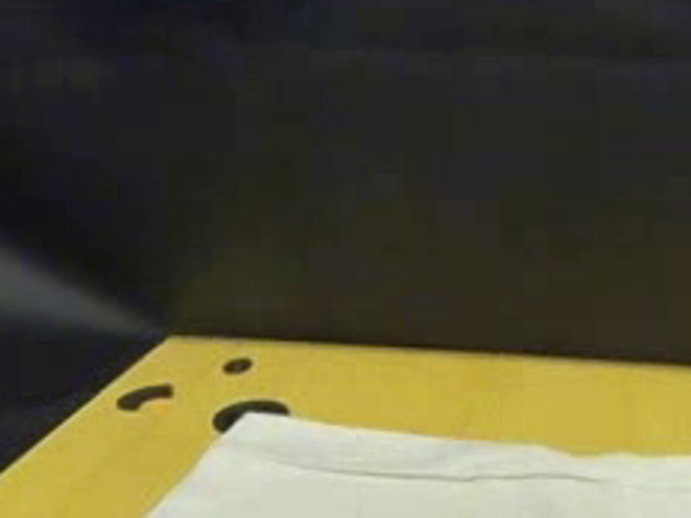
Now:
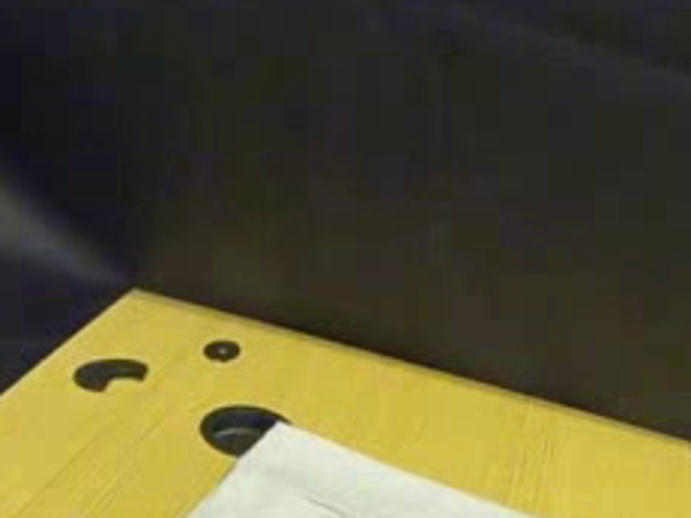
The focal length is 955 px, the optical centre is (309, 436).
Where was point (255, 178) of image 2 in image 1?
[219, 221]
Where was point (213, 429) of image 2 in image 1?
[221, 422]
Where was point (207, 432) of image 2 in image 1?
[217, 425]
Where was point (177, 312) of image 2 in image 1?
[205, 345]
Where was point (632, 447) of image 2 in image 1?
[587, 377]
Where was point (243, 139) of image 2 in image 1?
[199, 193]
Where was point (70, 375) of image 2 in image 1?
[112, 405]
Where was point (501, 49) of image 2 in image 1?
[349, 74]
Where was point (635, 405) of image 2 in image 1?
[585, 342]
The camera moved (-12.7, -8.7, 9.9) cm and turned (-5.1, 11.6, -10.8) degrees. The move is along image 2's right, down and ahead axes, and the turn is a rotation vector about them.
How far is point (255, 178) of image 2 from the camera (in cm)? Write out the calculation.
In image 1: (219, 221)
Lens distortion: too large to triangulate
Estimated depth ~ 53.6 cm
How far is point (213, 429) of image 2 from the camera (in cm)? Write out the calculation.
In image 1: (221, 422)
Lens distortion: small
With the camera's turn undone = (221, 422) rotated by (5.1, -11.6, 10.8) degrees = (32, 299)
Shift in x = 32 - 213 = -181 px
Pixels from centre = 32 - 309 = -277 px
Depth = (focal length * move right - pixels from centre * move ahead) / shift = (955 * (-12.7) - (-277) * 9.9) / (-181) = (-12128.5 - (-2742.3)) / (-181) = -9386.2 / (-181) = 51.9 cm
